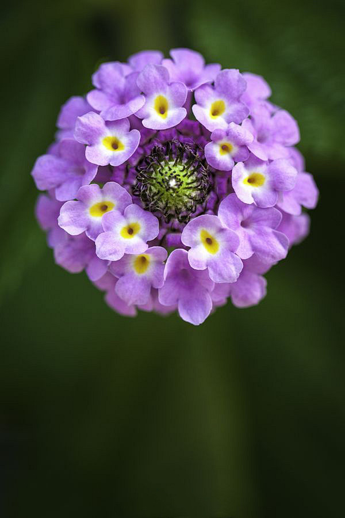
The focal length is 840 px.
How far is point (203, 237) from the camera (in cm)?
9.1
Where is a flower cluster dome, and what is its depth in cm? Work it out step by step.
Location: (174, 185)
Edge pixels: (38, 159), (312, 208)
Apparent span = sqrt((312 - 38)**2 + (208 - 159)**2) = 278 px
Real span ~ 3.1 cm
Depth = focal length * real span / apparent span = 840 * 3.1 / 278 = 9.4 cm
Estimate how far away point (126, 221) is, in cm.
9.2
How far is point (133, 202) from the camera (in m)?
0.094
